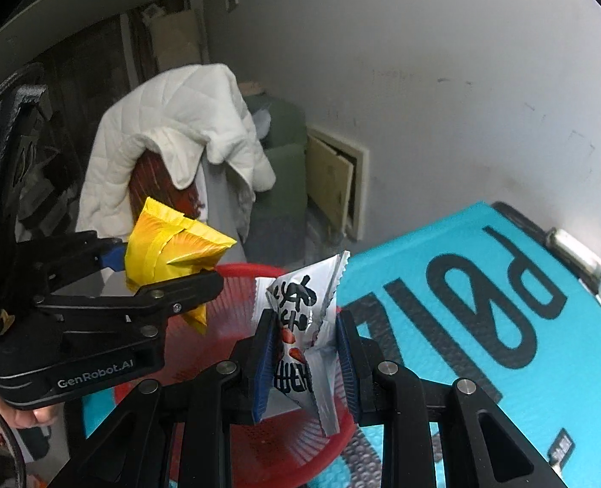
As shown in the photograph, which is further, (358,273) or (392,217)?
(392,217)

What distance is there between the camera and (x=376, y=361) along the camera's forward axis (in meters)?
0.080

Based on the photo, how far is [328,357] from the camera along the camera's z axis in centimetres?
10.1

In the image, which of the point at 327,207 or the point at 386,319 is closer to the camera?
the point at 386,319

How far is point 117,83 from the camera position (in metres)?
2.116

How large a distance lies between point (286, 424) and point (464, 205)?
1.820 ft

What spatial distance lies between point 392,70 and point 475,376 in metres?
0.663

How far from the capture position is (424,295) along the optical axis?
248 millimetres

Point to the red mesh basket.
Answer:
(270,457)

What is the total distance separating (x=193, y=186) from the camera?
556 millimetres

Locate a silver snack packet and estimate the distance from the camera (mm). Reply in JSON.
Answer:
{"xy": [304, 320], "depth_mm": 104}

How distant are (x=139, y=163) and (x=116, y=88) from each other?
2.931m

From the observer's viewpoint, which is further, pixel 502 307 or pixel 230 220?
pixel 230 220

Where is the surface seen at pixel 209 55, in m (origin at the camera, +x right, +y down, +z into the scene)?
(-1.032, -2.118, 2.268)

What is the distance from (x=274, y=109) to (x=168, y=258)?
1.021 meters

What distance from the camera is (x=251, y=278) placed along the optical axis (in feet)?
0.706

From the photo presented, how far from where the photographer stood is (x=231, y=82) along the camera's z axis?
1.596ft

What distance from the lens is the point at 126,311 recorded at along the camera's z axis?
0.090 metres

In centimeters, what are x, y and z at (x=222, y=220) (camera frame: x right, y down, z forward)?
(-18.6, -5.6, 60.9)
